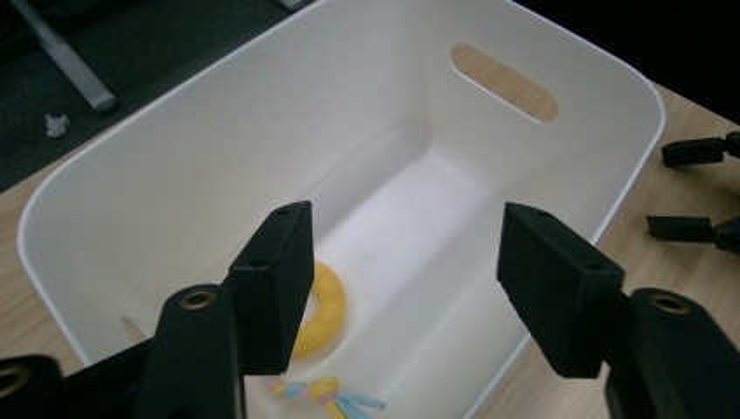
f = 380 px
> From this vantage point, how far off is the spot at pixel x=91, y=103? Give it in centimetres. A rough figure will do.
112 centimetres or so.
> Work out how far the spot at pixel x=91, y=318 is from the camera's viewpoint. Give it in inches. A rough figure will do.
Estimated at 6 inches.
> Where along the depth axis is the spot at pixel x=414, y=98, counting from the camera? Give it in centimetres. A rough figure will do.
31 centimetres.
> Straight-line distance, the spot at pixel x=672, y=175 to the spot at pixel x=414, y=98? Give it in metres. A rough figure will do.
The distance is about 0.25 metres.
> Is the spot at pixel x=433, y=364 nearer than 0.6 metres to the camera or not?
Yes
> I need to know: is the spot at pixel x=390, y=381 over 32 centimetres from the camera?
No
